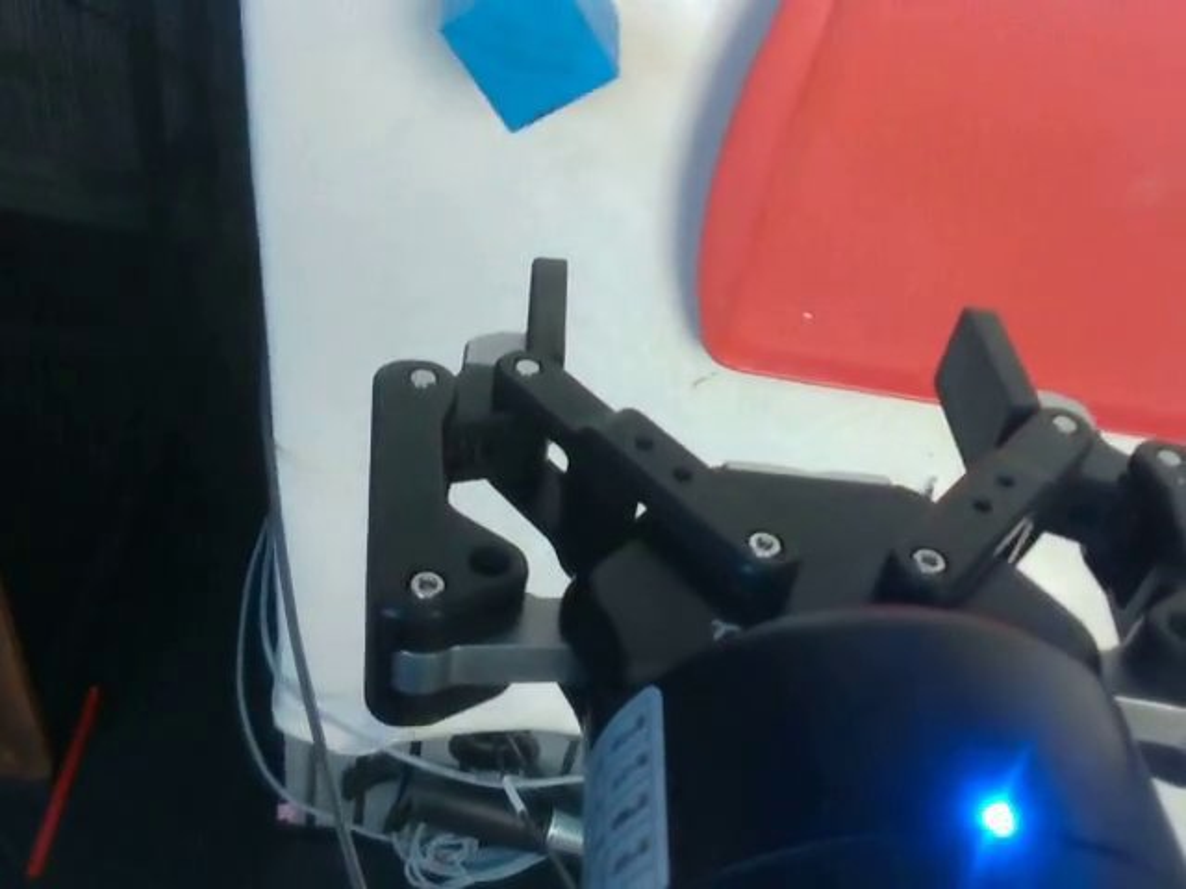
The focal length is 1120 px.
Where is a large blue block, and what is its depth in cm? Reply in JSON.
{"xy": [530, 56], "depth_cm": 41.9}
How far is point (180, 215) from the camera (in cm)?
125.0
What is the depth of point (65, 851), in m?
0.943
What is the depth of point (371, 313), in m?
0.571
